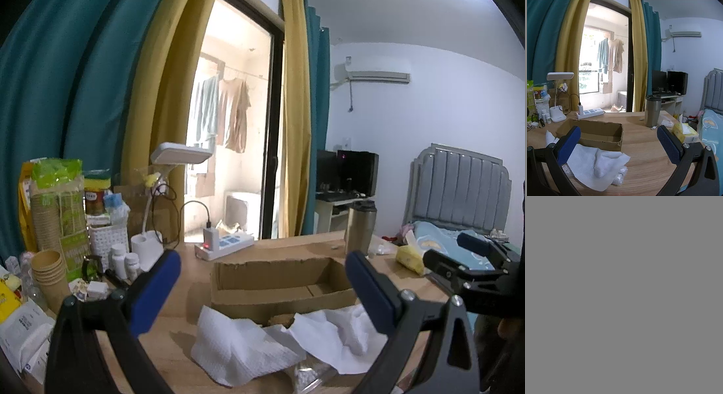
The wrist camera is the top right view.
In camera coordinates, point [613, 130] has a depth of 39 centimetres.
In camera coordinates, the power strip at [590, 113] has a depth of 58 centimetres.
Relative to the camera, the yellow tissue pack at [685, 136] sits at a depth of 29 centimetres.
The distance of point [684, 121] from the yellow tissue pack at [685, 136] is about 197 centimetres.
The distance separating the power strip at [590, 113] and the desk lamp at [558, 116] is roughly 22 centimetres.
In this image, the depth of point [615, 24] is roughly 159 centimetres.
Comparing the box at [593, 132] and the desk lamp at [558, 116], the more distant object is the desk lamp.
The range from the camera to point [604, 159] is 22 centimetres.
